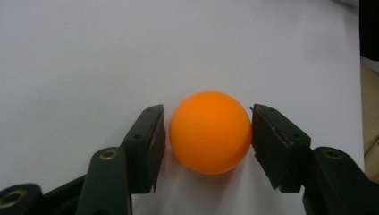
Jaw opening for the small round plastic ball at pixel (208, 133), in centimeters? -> About 3.6 cm across.
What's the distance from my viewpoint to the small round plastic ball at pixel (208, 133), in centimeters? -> The small round plastic ball at pixel (208, 133) sits about 7.5 cm away.
